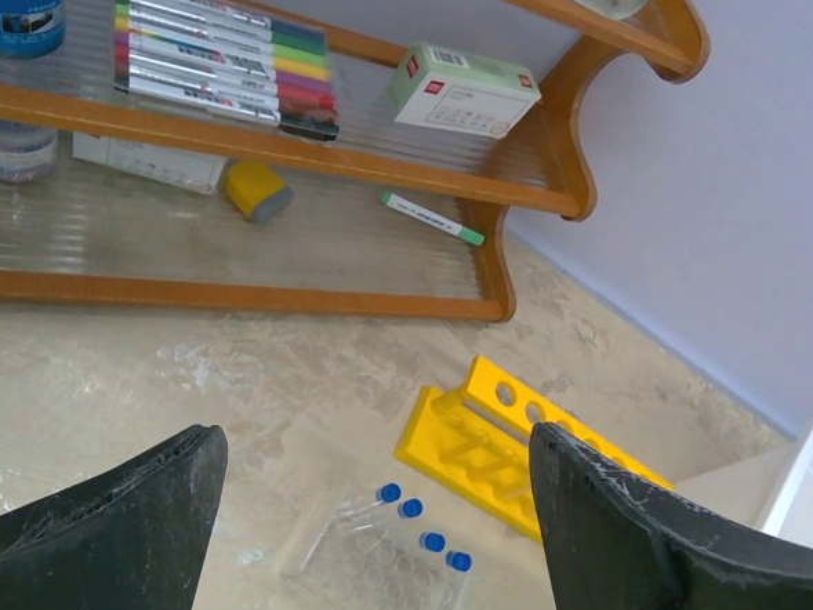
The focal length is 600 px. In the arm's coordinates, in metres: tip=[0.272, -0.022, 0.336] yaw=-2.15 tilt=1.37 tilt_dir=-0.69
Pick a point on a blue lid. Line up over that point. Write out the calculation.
Blue lid: at (412, 507)
Going straight down, the gripper lands at: (167, 574)
Gap right in the picture ≈ 0.181 m
Gap up in the picture ≈ 0.062 m
Picture right, in the arm's axes = (cos(yaw), sin(yaw)) = (cos(-2.15), sin(-2.15)) = (-0.547, -0.837)
Picture up, in the arm's axes = (-sin(yaw), cos(yaw)) = (0.837, -0.547)
Move = gap right × picture right + gap up × picture up = 0.181 × (-0.547, -0.837) + 0.062 × (0.837, -0.547) = (-0.047, -0.185) m
New position = tip + move = (0.272, -0.022) + (-0.047, -0.185) = (0.225, -0.207) m
Distance to move = √((-0.047)² + (-0.185)²) = 0.191 m
Already lined up (within 0.02 m)? 0.191 ≥ 0.02, so no
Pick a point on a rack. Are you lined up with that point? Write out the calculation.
Rack: at (521, 171)
Going straight down, the gripper lands at: (167, 574)
Gap right in the picture ≈ 0.219 m
Gap up in the picture ≈ 0.337 m
Picture right, in the arm's axes = (cos(yaw), sin(yaw)) = (cos(-2.15), sin(-2.15)) = (-0.547, -0.837)
Picture up, in the arm's axes = (-sin(yaw), cos(yaw)) = (0.837, -0.547)
Move = gap right × picture right + gap up × picture up = 0.219 × (-0.547, -0.837) + 0.337 × (0.837, -0.547) = (0.162, -0.368) m
New position = tip + move = (0.272, -0.022) + (0.162, -0.368) = (0.434, -0.390) m
Distance to move = √(0.162² + (-0.368)²) = 0.402 m
Lined up (within 0.02 m)? 0.402 ≥ 0.02, so no
